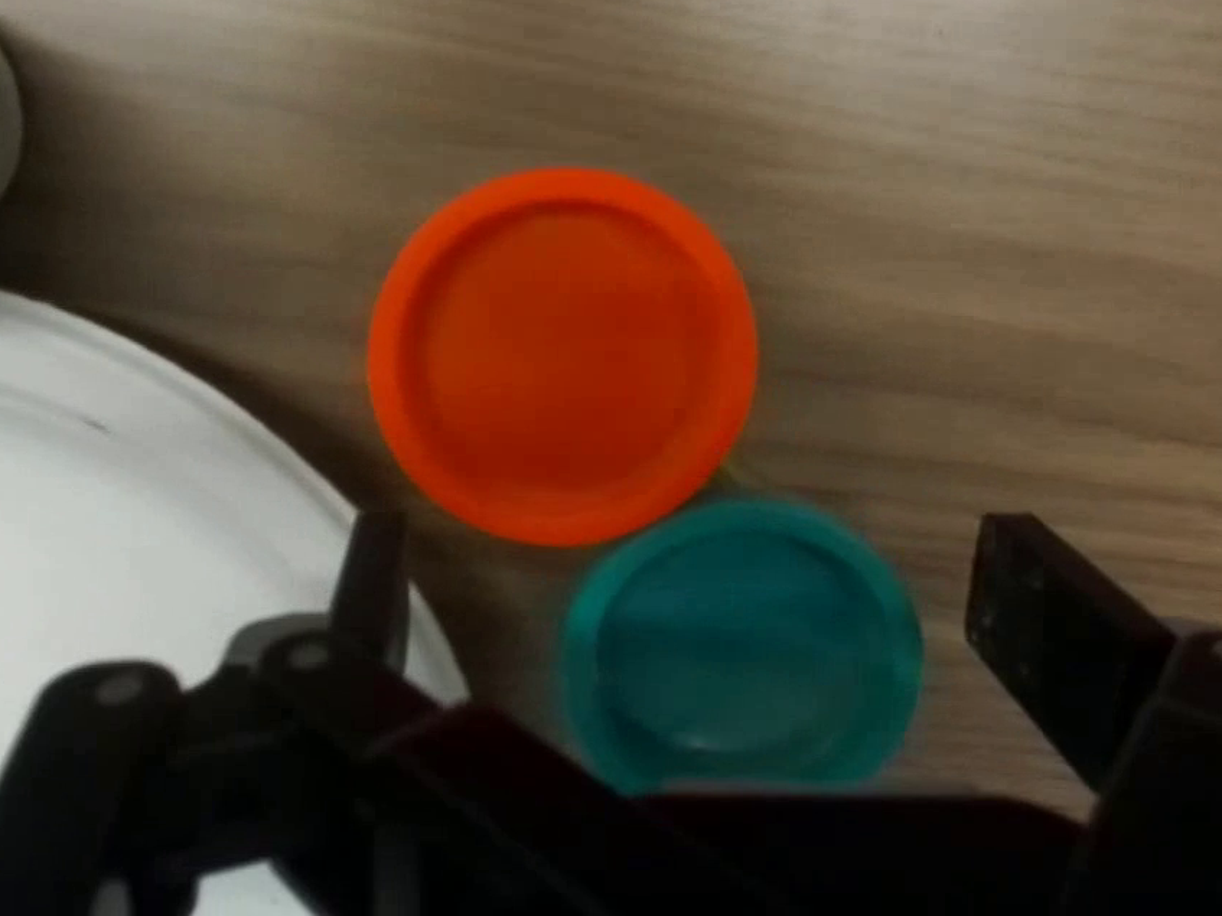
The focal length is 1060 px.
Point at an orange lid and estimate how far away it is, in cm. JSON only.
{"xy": [563, 341], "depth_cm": 14.3}
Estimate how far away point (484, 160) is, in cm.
18.8
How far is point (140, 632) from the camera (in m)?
0.210
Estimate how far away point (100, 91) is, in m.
0.188
